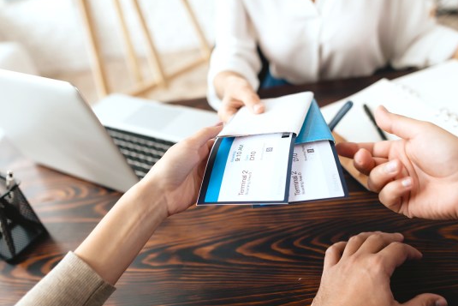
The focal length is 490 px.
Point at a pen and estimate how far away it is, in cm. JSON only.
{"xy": [374, 123], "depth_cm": 70.5}
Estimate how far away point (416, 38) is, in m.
0.943
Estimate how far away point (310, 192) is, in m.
0.532
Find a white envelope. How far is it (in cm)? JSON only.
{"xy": [271, 117], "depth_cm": 62.8}
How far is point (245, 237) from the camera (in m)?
0.632
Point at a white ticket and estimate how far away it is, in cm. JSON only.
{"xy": [315, 173], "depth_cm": 55.1}
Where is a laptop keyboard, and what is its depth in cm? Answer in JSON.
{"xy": [139, 149], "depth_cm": 78.8}
